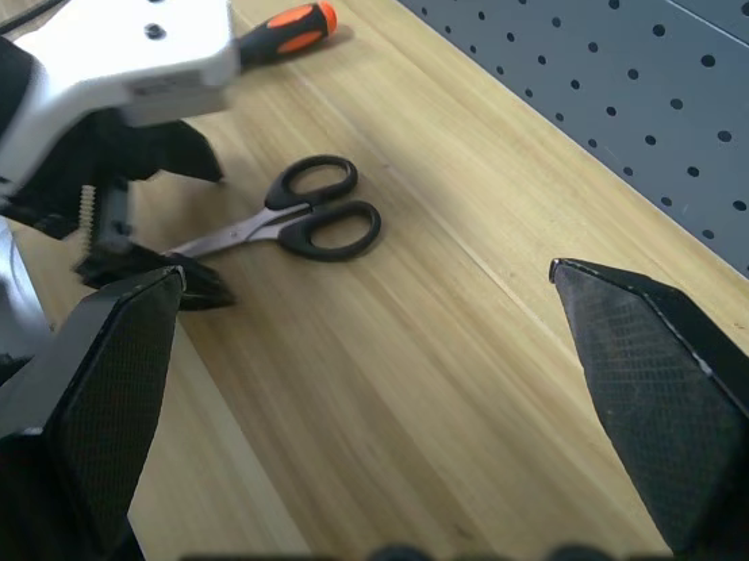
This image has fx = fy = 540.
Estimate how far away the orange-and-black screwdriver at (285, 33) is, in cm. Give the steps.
True size ~ 2.5 cm
Edges: (278, 15), (293, 54)
Apparent size = sqrt((293 - 278)**2 + (54 - 15)**2) = 42 px
Depth = focal length * true size / apparent size = 540 * 2.5 / 42 = 32.1 cm
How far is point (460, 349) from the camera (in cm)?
24.8
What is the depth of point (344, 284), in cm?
26.8
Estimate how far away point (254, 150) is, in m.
0.32
